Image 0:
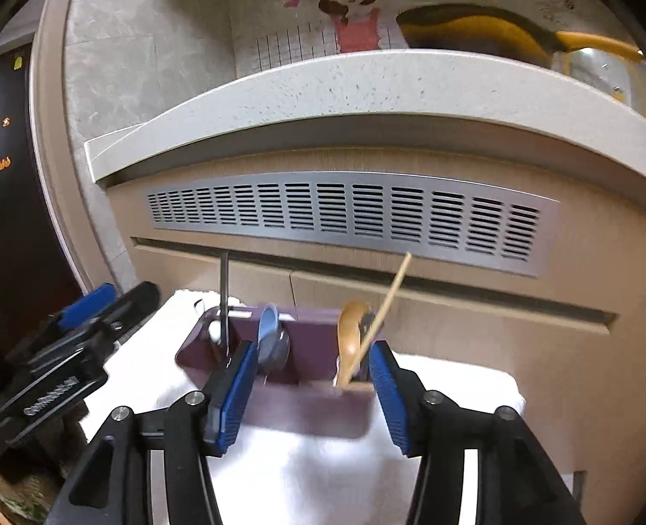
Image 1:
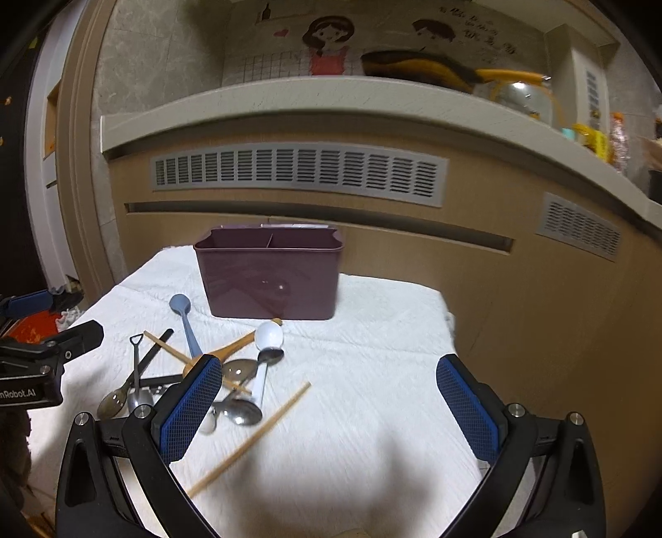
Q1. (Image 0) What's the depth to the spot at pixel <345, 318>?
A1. Approximately 23.4cm.

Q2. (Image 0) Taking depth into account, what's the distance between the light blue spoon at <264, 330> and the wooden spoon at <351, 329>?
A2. Approximately 8.5cm.

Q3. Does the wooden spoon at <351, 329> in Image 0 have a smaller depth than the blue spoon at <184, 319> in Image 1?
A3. Yes.

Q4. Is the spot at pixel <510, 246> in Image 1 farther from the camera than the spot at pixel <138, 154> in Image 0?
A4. Yes.

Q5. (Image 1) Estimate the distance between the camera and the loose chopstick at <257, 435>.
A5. Approximately 19.1cm.

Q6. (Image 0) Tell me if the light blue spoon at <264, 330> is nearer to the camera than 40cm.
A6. Yes.

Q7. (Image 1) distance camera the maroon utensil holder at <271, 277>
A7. Approximately 30.3cm.

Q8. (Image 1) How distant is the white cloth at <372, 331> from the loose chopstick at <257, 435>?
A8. Approximately 19.5cm.

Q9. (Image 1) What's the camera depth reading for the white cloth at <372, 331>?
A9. Approximately 32.6cm.

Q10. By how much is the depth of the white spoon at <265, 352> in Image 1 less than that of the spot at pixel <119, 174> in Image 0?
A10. 13.1cm.

